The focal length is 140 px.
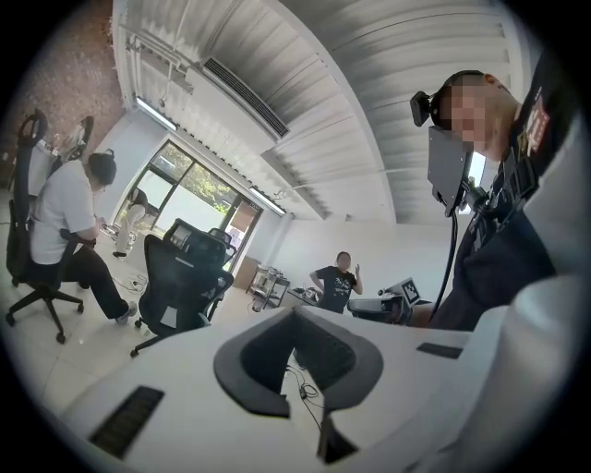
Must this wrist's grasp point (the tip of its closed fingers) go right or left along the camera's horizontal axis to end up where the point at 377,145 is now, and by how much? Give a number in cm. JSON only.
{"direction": "right", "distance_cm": 114.4}

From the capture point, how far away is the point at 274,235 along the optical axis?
18.951 ft

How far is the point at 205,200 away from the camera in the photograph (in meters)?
4.139

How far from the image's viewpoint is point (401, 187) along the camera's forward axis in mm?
2345

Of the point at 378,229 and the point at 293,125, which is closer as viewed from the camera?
the point at 293,125

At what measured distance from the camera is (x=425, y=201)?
2.314 metres

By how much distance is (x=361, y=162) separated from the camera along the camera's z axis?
2285 mm

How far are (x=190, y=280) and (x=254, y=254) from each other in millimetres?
4641

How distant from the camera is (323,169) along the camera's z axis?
287.9cm

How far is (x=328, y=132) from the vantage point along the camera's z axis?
6.549ft

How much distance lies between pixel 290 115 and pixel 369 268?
12.185ft

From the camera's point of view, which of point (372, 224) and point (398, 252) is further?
point (372, 224)

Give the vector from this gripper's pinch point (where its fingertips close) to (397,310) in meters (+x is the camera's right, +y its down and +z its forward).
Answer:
(0.222, 0.128, 0.147)

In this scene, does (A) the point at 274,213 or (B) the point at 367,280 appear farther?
(A) the point at 274,213

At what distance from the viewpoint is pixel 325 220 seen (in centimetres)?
478.8

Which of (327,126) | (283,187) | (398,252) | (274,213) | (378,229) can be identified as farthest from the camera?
(274,213)

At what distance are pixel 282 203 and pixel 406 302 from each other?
5.267 m

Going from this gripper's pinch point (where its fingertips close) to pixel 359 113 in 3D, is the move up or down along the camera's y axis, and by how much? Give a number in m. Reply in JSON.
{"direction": "up", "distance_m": 1.582}

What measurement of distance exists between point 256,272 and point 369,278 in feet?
12.859

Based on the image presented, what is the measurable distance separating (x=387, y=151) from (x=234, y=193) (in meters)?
4.843

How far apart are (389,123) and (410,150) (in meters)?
0.560

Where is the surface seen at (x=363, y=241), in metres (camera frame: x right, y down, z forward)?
(1.809, 0.249, 3.654)

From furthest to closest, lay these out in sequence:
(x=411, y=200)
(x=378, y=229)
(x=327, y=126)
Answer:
(x=378, y=229)
(x=411, y=200)
(x=327, y=126)

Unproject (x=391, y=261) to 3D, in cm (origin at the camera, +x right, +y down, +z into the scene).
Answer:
(227.8, 71.4, 297.4)

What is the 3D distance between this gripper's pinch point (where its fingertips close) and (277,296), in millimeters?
4736

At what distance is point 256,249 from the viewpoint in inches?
207.03

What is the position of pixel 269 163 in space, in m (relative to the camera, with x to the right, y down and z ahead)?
(-0.687, -1.620, 3.036)
